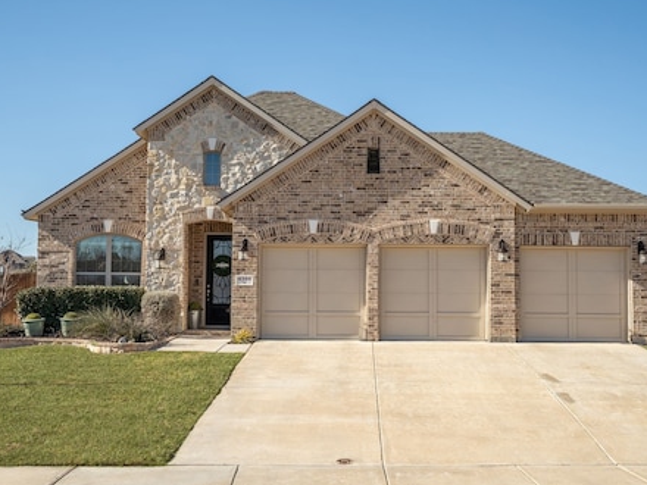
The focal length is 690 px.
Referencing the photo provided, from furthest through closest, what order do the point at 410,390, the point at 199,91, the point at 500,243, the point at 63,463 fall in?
the point at 199,91 > the point at 500,243 > the point at 410,390 > the point at 63,463

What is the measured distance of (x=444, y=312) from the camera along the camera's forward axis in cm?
1670

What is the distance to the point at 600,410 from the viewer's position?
1141cm

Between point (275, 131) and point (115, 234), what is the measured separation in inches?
218

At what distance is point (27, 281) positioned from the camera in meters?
23.0

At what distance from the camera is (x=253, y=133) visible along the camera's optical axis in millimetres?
19765

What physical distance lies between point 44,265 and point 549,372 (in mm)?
14091

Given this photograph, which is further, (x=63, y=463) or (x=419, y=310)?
(x=419, y=310)

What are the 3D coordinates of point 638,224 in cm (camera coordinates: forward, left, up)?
(1689, -776, 45)

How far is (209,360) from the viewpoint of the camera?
1430 centimetres

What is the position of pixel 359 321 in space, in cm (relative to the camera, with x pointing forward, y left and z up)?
(1676, -87, -191)

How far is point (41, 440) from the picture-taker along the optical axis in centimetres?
943

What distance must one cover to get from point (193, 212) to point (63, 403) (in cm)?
890

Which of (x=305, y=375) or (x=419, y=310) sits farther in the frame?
(x=419, y=310)

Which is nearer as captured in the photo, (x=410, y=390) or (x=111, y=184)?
(x=410, y=390)

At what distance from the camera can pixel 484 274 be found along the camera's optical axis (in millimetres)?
16761

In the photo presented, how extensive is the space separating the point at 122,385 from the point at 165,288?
7142 mm

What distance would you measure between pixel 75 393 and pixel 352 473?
5833mm

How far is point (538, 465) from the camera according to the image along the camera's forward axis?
8820mm

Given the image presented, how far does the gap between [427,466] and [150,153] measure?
1376 centimetres

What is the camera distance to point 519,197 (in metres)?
16.5

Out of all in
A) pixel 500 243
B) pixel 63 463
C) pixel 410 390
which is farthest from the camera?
pixel 500 243

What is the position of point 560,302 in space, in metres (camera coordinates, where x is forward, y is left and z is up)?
(16.93, -5.85, -1.46)
